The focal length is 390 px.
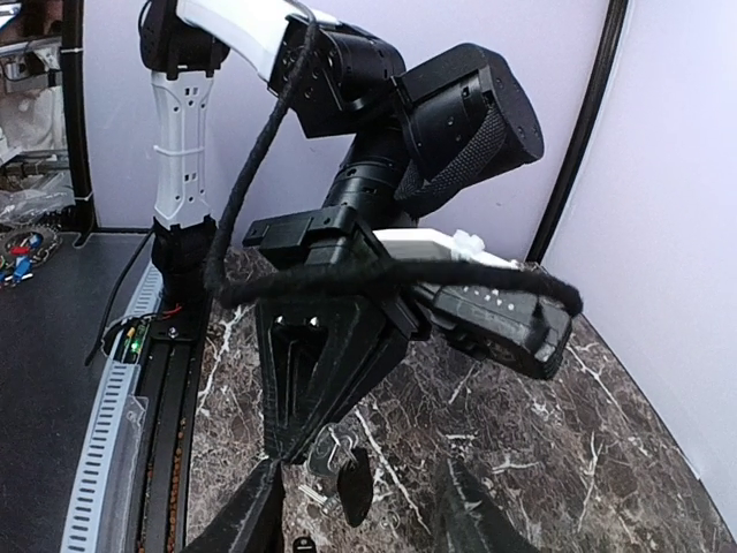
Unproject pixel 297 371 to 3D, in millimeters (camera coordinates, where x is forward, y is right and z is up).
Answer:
(183, -28, -45)

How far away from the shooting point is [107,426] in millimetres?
364

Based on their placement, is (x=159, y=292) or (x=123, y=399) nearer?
(x=123, y=399)

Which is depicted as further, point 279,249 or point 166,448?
point 166,448

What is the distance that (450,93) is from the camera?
180 mm

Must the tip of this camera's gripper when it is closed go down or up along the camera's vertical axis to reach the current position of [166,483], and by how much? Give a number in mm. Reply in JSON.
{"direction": "down", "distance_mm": 159}

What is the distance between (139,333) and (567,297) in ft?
1.741

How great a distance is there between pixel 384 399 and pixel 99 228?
0.646 metres

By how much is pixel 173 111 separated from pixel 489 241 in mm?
734

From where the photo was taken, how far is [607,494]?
0.387m

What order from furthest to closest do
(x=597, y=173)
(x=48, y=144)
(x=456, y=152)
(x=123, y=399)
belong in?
(x=48, y=144)
(x=597, y=173)
(x=123, y=399)
(x=456, y=152)

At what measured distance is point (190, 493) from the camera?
333mm

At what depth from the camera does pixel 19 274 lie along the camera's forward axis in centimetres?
51.1

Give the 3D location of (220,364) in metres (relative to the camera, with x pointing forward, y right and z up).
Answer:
(0.484, -0.178, -0.113)

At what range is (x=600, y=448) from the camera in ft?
1.474

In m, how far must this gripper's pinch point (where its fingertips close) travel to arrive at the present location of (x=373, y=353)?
0.085

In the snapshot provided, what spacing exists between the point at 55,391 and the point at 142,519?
20.6cm

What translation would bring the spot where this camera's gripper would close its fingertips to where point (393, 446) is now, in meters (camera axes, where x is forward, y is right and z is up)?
(0.334, 0.041, -0.144)

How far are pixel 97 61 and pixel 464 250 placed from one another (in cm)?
70.5

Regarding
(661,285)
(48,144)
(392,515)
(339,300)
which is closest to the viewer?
(339,300)

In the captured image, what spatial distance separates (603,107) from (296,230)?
845 mm

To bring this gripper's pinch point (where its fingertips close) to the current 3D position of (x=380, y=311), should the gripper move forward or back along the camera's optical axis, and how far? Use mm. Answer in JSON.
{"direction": "forward", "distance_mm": 77}

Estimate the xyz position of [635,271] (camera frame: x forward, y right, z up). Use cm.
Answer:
(63.0, 53.3, 1.1)

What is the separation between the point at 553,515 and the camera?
364 millimetres

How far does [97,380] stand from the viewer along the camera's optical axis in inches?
16.13

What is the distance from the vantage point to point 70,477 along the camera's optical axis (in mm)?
301

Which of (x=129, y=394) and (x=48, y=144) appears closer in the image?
(x=129, y=394)
